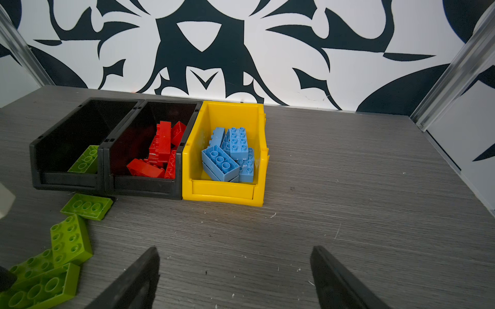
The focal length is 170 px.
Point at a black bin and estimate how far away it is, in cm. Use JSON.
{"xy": [128, 145], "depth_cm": 29.2}
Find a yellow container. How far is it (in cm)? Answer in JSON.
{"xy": [225, 115], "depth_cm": 34.8}
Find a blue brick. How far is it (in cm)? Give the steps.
Pixel: (217, 160)
Edge pixels: (207, 148), (234, 178)
Apparent size = √((234 - 207)² + (178 - 148)²) = 40 px
Real size ≈ 6.8 cm
Depth = focal length · real size / apparent size = 170 · 6.8 / 40 = 28.9 cm
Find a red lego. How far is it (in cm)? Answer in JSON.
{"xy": [179, 125], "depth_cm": 32.8}
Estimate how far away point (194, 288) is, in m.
0.210
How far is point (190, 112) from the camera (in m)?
0.350
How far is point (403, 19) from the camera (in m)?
0.343
